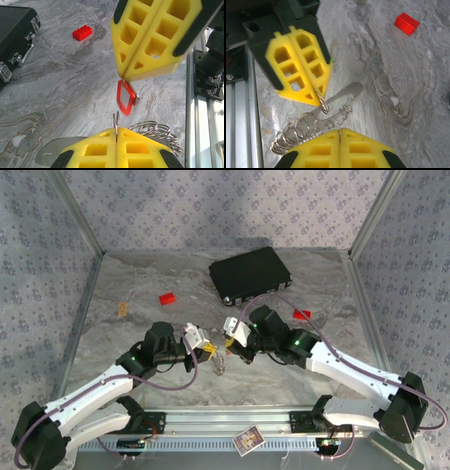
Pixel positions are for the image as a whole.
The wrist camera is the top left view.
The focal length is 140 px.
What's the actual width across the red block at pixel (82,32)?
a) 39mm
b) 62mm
a)
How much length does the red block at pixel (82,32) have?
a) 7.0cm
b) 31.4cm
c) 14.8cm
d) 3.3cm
a)
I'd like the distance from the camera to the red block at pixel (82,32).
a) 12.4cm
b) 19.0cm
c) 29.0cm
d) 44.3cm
d)
